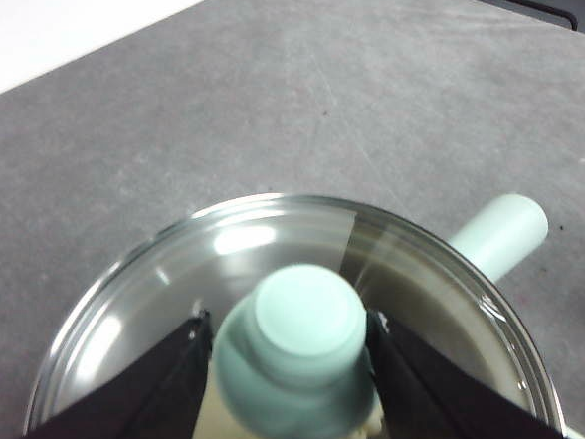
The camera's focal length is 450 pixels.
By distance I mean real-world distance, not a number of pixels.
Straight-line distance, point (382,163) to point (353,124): 2.5 inches.
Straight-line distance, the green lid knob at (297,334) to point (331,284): 0.7 inches.
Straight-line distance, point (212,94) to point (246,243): 13.1 inches.
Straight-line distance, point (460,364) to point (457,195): 9.7 inches.
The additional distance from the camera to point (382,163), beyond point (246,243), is 8.9 inches.
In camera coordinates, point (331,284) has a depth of 4.5 inches.
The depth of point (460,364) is 7.0 inches.
